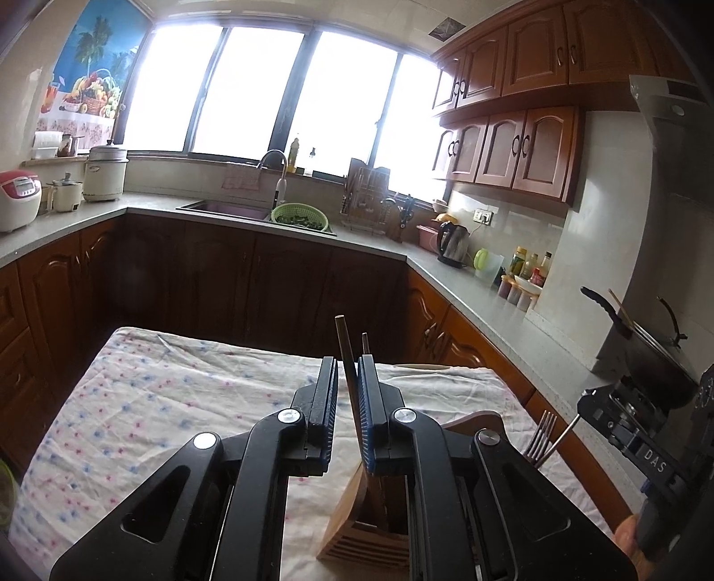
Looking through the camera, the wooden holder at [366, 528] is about 0.125m away.
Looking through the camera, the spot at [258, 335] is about 1.374m away.
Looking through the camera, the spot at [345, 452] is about 0.304m away.
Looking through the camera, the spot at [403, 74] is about 1.574m away.
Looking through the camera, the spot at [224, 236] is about 1.139m away.
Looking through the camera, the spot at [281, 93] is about 1.530m away.
